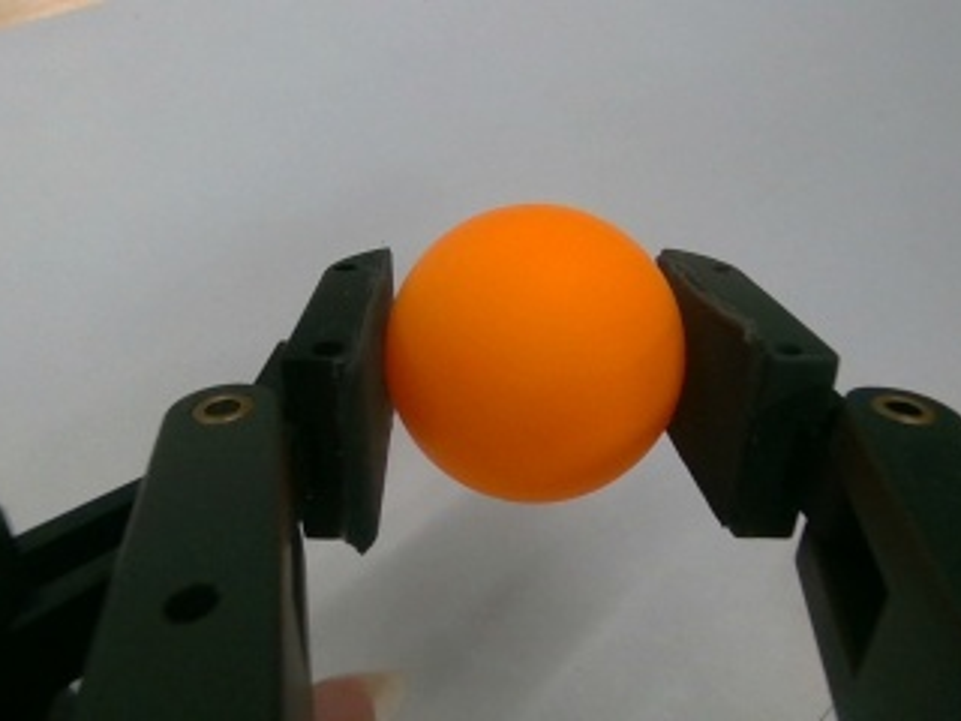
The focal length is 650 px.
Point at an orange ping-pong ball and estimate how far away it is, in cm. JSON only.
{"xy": [533, 331], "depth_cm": 9.0}
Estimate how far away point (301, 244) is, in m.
0.184
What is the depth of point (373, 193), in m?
0.197
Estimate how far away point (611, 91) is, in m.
0.237
